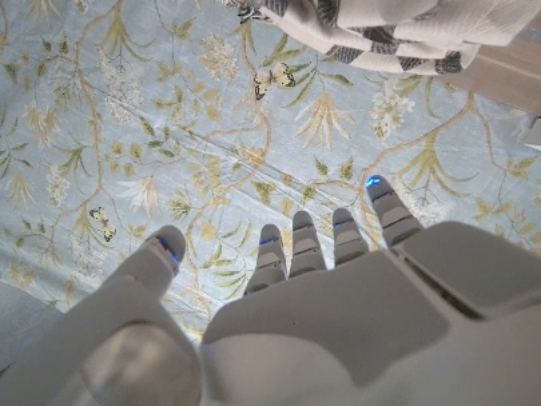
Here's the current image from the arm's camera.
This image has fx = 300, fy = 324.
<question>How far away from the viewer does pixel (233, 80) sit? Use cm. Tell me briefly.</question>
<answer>Pixel (233, 80) is at a depth of 60.9 cm.</answer>
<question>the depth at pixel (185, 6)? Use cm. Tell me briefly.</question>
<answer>Pixel (185, 6) has a depth from the camera of 60.2 cm.</answer>
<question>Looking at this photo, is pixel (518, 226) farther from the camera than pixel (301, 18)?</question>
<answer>Yes</answer>
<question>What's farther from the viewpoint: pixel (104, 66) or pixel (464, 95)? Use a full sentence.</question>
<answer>Of pixel (104, 66) and pixel (464, 95), the camera is farther from pixel (104, 66).</answer>
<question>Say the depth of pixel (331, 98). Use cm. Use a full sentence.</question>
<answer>As far as I can tell, pixel (331, 98) is 57.5 cm from the camera.</answer>
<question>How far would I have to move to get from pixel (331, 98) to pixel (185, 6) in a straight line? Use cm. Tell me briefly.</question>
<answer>Pixel (331, 98) and pixel (185, 6) are 34.3 cm apart.</answer>
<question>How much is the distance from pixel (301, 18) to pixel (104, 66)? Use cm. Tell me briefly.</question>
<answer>The Euclidean distance from pixel (301, 18) to pixel (104, 66) measures 52.3 cm.</answer>
